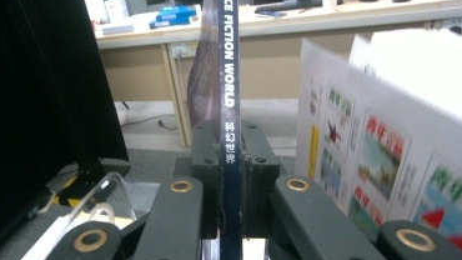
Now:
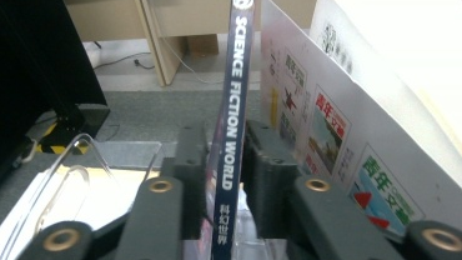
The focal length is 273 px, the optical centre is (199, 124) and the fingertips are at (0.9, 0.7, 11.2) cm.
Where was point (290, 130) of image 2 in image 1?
[334, 165]
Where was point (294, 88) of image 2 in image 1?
[338, 119]
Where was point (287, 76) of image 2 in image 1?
[331, 109]
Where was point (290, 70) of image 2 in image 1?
[334, 102]
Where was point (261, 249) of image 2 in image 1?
out of view
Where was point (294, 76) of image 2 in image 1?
[339, 107]
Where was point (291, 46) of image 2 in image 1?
[335, 78]
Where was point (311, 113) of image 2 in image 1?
[360, 139]
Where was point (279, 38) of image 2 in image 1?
[320, 75]
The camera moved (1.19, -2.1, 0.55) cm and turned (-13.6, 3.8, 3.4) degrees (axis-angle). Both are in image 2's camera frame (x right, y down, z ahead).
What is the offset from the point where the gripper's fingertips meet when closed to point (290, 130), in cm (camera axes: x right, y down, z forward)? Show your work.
Same point in image 1: (334, 165)
Lens distortion: small
Without the rotation = (334, 165) rotated by (13.6, -3.8, -3.4) degrees = (312, 92)
Disparity in y = 92 - 130 = -38 px
Pixels from centre = 92 - 124 = -32 px
Depth = (focal length × move down - pixels from centre × move ahead) / disparity = (273 × (-2.1) - (-32) × 0.55) / (-38) = (-573.3 - (-17.6)) / (-38) = -555.7 / (-38) = 14.6 cm
Right of the camera = (x - centre x) × depth / focal length = (290 - 199) × 14.6 / 273 = 4.9 cm
Down from the camera = (y - centre y) × depth / focal length = (130 - 124) × 14.6 / 273 = 0.3 cm
Offset = (right, down, depth) - fingertips = (4.9, 0.3, 14.6) - (0.9, 0.7, 11.2) = (4.0, -0.4, 3.4) cm
Would the fingertips close on that exact spot? no
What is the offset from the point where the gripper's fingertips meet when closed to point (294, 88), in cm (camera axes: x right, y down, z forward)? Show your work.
Same point in image 1: (338, 119)
Lens distortion: small
Without the rotation = (338, 119) rotated by (13.6, -3.8, -3.4) degrees = (318, 46)
Disparity in y = 46 - 88 = -42 px
Pixels from centre = 46 - 124 = -78 px
Depth = (focal length × move down - pixels from centre × move ahead) / disparity = (273 × (-2.1) - (-78) × 0.55) / (-42) = (-573.3 - (-42.9)) / (-42) = -530.4 / (-42) = 12.6 cm
Right of the camera = (x - centre x) × depth / focal length = (294 - 199) × 12.6 / 273 = 4.4 cm
Down from the camera = (y - centre y) × depth / focal length = (88 - 124) × 12.6 / 273 = -1.7 cm
Offset = (right, down, depth) - fingertips = (4.4, -1.7, 12.6) - (0.9, 0.7, 11.2) = (3.5, -2.4, 1.4) cm
Would the fingertips close on that exact spot? no
